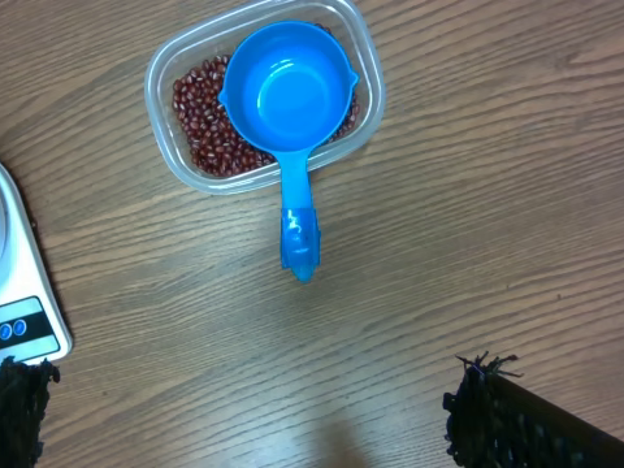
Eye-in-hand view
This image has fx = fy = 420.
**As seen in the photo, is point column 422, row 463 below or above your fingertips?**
In the photo, point column 422, row 463 is below the fingertips.

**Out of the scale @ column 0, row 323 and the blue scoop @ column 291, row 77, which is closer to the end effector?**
The closer one is the blue scoop.

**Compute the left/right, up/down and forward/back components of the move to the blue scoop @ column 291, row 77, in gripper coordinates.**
Measured from the fingertips in gripper coordinates, the blue scoop @ column 291, row 77 lies 26 mm right, 45 mm up and 270 mm forward.

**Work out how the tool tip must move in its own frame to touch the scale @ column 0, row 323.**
In the gripper frame, the offset from the fingertips to the scale @ column 0, row 323 is 228 mm left, 157 mm down and 231 mm forward.

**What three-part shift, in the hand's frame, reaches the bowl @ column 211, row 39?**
Roughly 33 mm left, 71 mm up and 252 mm forward.

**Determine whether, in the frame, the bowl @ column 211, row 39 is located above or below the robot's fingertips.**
The bowl @ column 211, row 39 appears above the robot's fingertips in the frame.

